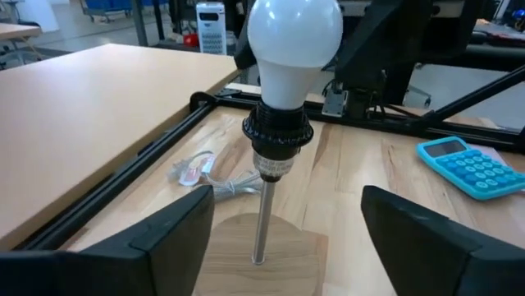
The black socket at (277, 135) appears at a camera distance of 16.0 centimetres.
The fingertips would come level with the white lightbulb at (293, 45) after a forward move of 4.4 centimetres.
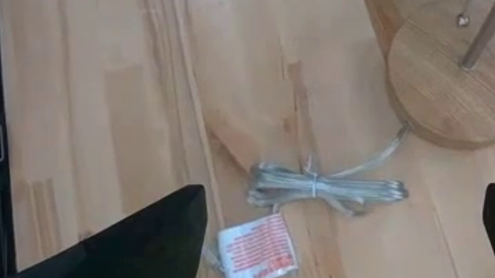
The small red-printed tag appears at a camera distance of 38.0 centimetres.
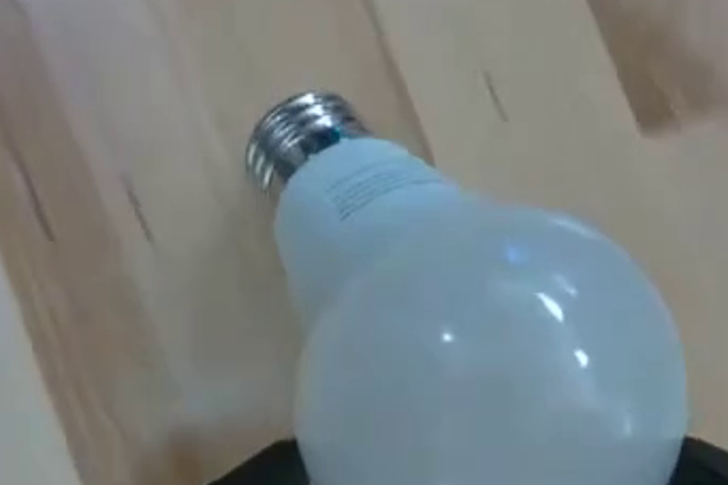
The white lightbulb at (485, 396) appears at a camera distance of 8.8 centimetres.
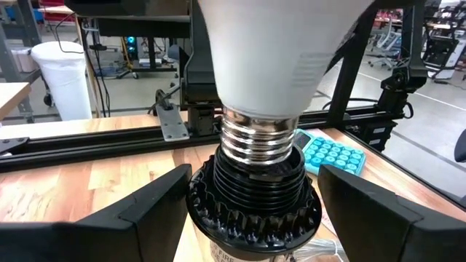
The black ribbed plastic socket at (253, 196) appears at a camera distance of 7.9 centimetres.
